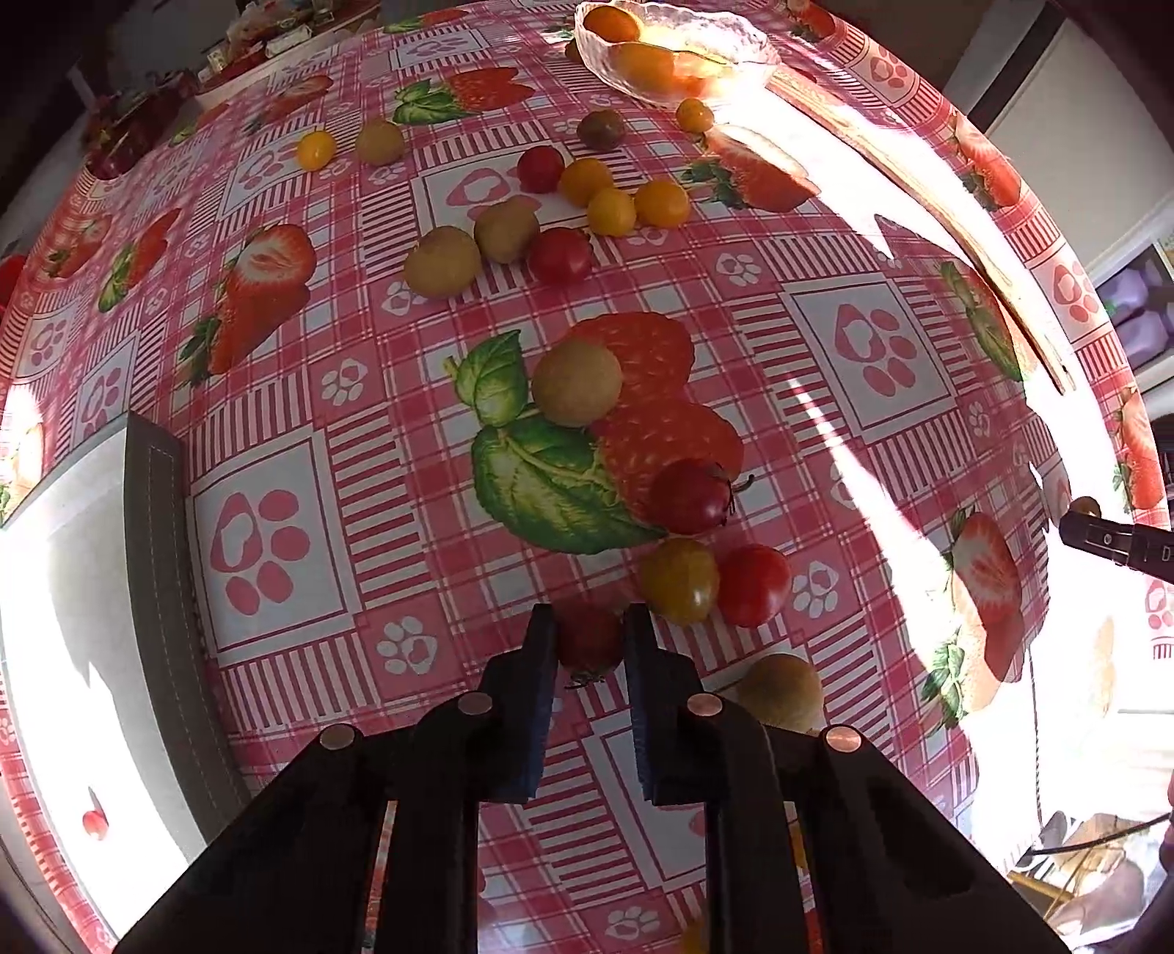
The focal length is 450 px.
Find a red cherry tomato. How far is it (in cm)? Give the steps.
Location: (587, 641)
Endpoints: (587, 601), (591, 681)
Apparent span = sqrt((591 - 587)^2 + (681 - 601)^2) = 80 px
Actual span: about 2.2 cm
Depth = focal length * actual span / apparent span = 450 * 2.2 / 80 = 12.4 cm
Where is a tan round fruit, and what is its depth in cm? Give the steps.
Location: (577, 382)
Endpoints: (533, 375), (620, 391)
Apparent span = sqrt((620 - 533)^2 + (391 - 375)^2) = 88 px
Actual span: about 2.5 cm
Depth = focal length * actual span / apparent span = 450 * 2.5 / 88 = 12.8 cm
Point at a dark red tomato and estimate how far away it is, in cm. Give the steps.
Location: (690, 495)
Endpoints: (648, 492), (731, 501)
Apparent span = sqrt((731 - 648)^2 + (501 - 492)^2) = 83 px
Actual span: about 2.3 cm
Depth = focal length * actual span / apparent span = 450 * 2.3 / 83 = 12.5 cm
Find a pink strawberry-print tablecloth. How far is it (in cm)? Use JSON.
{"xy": [279, 456], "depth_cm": 13.2}
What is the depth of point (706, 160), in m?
0.17
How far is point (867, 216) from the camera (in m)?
0.17
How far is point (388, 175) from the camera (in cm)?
16.3
